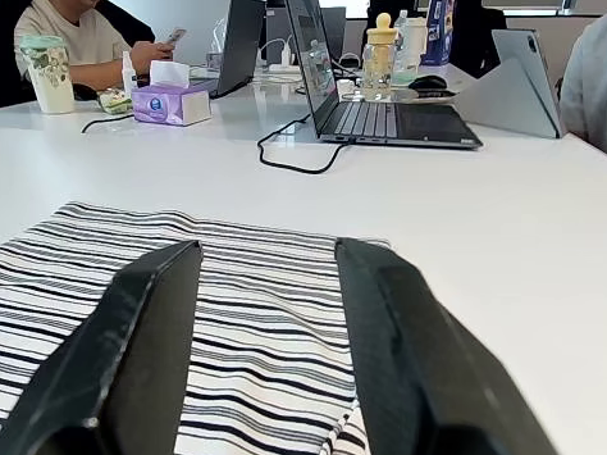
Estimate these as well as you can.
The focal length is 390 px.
Planning a pinch grasp on the tissue box @ <156, 103>: how wide is it? Answer: About 7 cm.
Check the length of the tissue box @ <156, 103>. Answer: About 15 cm.
What distance separates the laptop @ <342, 122> from the camera? Answer: About 73 cm.
